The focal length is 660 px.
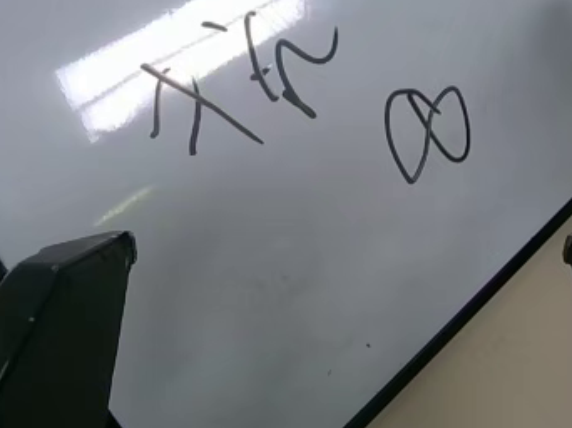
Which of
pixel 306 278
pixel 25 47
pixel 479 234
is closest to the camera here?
pixel 25 47

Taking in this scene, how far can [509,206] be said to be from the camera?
0.723 feet

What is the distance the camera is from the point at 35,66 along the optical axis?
0.520 feet

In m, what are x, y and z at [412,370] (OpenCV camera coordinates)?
(0.037, 0.046, 0.196)

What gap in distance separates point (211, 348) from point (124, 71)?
0.074m

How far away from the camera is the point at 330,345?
0.186 meters

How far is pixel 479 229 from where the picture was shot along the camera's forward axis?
0.701ft

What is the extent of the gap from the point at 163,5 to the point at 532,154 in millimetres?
134

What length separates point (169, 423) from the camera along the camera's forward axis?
16.5 cm

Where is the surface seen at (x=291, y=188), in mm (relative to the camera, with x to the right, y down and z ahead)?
(2, -7, 186)

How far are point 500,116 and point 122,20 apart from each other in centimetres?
12.8

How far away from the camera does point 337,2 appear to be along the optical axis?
0.649 feet

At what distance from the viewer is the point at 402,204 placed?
0.201 meters

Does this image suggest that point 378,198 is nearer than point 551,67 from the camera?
Yes

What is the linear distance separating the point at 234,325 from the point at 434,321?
6.5 centimetres

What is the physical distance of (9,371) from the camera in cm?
6.4

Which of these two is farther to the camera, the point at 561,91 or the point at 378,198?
the point at 561,91

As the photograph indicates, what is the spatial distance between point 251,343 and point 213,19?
88 millimetres

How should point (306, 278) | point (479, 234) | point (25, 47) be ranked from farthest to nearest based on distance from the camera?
1. point (479, 234)
2. point (306, 278)
3. point (25, 47)

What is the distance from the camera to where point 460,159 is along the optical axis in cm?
21.3

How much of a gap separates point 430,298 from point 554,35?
111 millimetres

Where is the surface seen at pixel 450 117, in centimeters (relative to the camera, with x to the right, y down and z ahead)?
(5.3, -3.1, 21.3)
